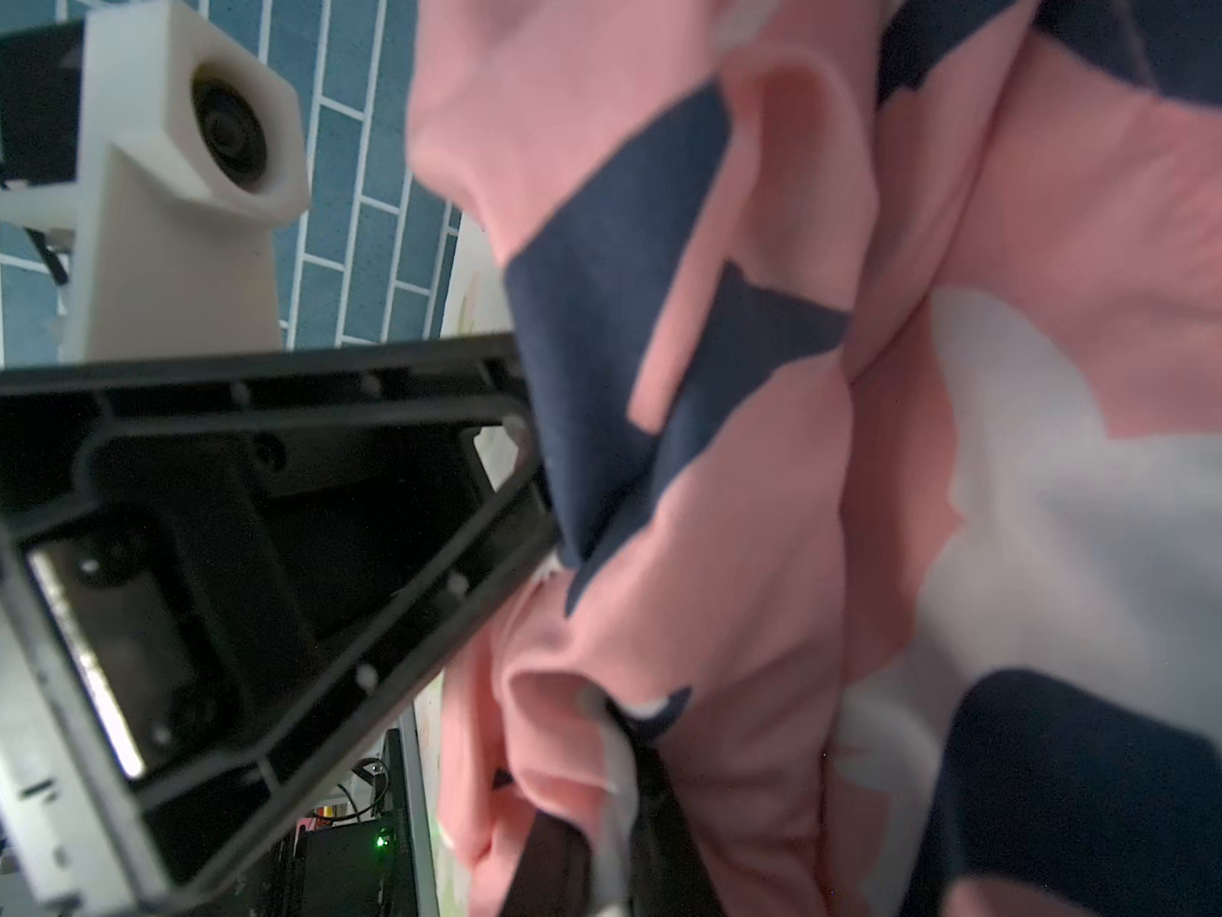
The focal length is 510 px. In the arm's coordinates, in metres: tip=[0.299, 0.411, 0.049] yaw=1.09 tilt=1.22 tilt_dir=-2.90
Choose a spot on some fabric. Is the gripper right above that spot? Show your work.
Fabric: at (977, 517)
Going straight down, the gripper lands at: (592, 761)
Gap right in the picture ≈ 0.058 m
Gap up in the picture ≈ 0.035 m
Picture right, in the arm's axes = (cos(yaw), sin(yaw)) = (cos(1.09), sin(1.09)) = (0.462, 0.887)
Picture up, in the arm's axes = (-sin(yaw), cos(yaw)) = (-0.887, 0.462)
Move = gap right * picture right + gap up * picture up = 0.058 * (0.462, 0.887) + 0.035 * (-0.887, 0.462) = (-0.004, 0.068) m
New position = tip + move = (0.299, 0.411) + (-0.004, 0.068) = (0.295, 0.479) m
Distance to move = sqrt((-0.004)^2 + 0.068^2) = 0.068 m
Lined up (within 0.02 m)? 0.068 >= 0.02, so no
